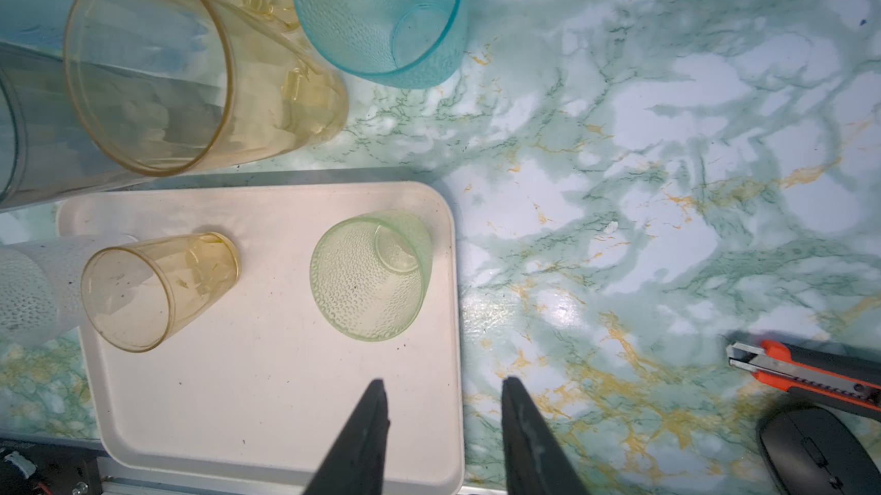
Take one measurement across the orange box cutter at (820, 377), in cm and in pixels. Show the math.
True size ≈ 3.4 cm
Edge pixels: (813, 400), (829, 353)
Size in the image = √((829 − 813)² + (400 − 353)²) = 50 px
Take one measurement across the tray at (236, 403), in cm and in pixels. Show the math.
True size ≈ 27.4 cm
Edge pixels: (255, 186), (266, 480)
Size in the image = √((266 − 255)² + (480 − 186)²) = 294 px
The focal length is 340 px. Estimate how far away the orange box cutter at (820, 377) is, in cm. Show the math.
Depth = focal length × true size / size in the image = 340 × 3.4 / 50 = 23.1 cm
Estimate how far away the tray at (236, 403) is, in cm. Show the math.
Depth = focal length × true size / size in the image = 340 × 27.4 / 294 = 31.7 cm
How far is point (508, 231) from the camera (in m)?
0.272
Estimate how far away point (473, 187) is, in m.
0.271
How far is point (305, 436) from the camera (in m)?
0.328
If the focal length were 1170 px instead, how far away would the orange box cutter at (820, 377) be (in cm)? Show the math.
Depth = focal length × true size / size in the image = 1170 × 3.4 / 50 = 79.6 cm
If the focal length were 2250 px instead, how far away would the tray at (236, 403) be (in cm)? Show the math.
Depth = focal length × true size / size in the image = 2250 × 27.4 / 294 = 209.7 cm
